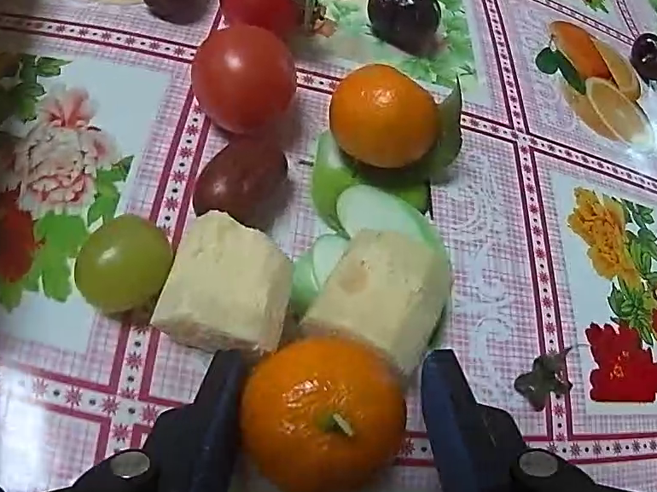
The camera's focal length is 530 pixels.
How much jaw opening does the tomato at <242, 67> require? Measure in cm. Just the number.
Answer: 3.1
I want to know how far the tomato at <242, 67> is from the camera. Measure in cm. Just the number.
Answer: 14.5
